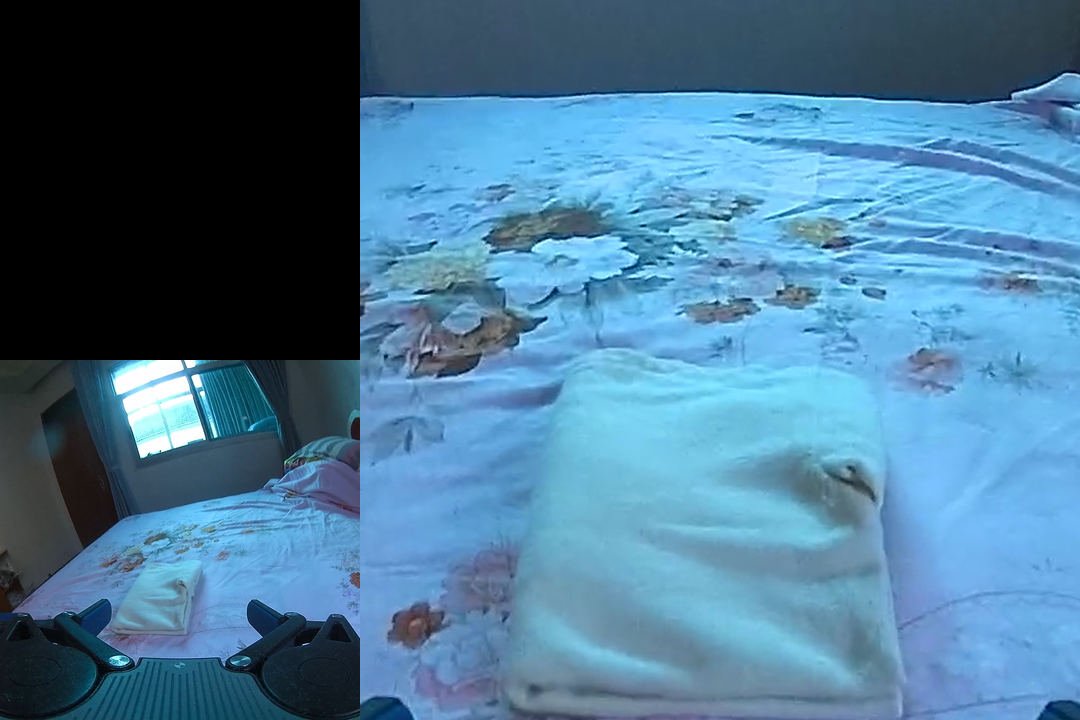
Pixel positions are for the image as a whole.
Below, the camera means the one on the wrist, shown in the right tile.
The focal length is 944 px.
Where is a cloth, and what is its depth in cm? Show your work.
Location: (709, 546)
Edge pixels: (524, 533), (883, 539)
Size in the image = sqrt((883 - 524)^2 + (539 - 533)^2) = 359 px
Actual size ≈ 17.7 cm
Distance = focal length * actual size / size in the image = 944 * 17.7 / 359 = 46.5 cm
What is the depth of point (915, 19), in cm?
190.8
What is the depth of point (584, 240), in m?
0.871
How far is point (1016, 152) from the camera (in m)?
1.130
